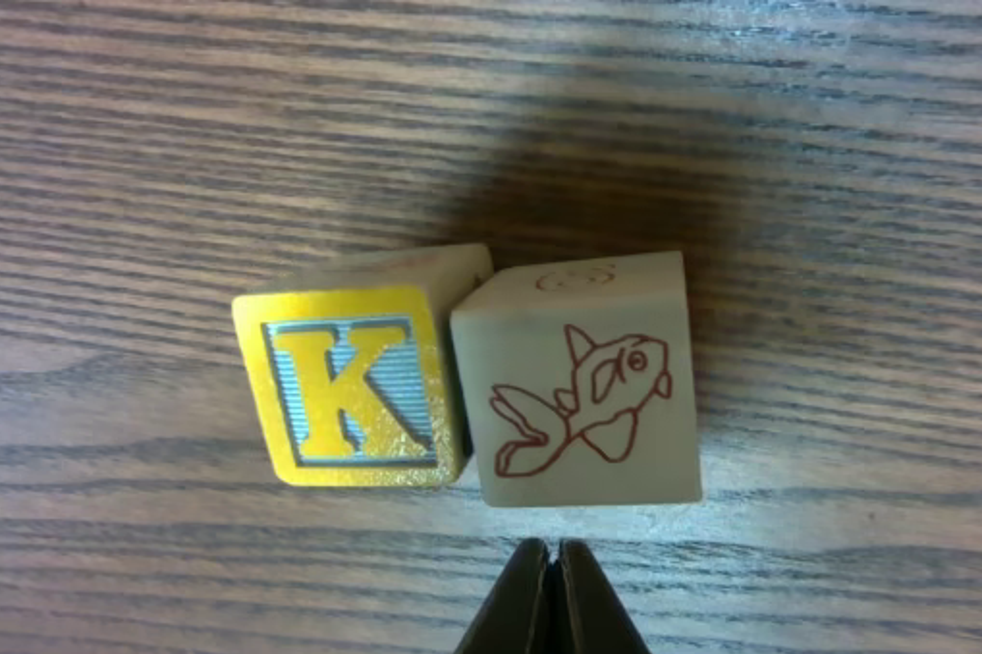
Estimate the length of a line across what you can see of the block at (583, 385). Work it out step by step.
Physical span ≈ 2.9 cm
Edge pixels: (466, 396), (691, 375)
Span in the image = √((691 - 466)² + (396 - 375)²) = 226 px
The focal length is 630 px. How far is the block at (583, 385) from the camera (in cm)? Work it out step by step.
Distance from the camera = focal length × physical span / span in the image = 630 × 2.9 / 226 = 8.1 cm
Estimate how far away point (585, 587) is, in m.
0.075
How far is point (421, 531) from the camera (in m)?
0.130
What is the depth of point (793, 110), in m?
0.093
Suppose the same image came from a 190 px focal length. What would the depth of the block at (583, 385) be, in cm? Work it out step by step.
Distance from the camera = focal length × physical span / span in the image = 190 × 2.9 / 226 = 2.4 cm
